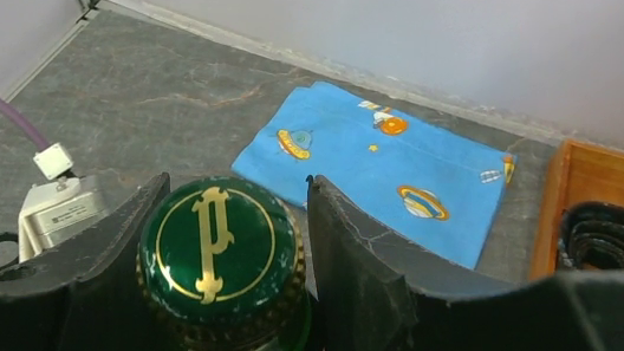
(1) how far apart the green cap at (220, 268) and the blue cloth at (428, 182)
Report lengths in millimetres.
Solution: 482
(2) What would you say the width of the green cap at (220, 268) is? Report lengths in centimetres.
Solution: 3
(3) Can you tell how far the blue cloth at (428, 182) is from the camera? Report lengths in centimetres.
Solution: 52
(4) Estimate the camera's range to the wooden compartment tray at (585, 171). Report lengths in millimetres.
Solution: 510
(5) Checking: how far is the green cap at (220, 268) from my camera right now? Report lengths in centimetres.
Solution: 9
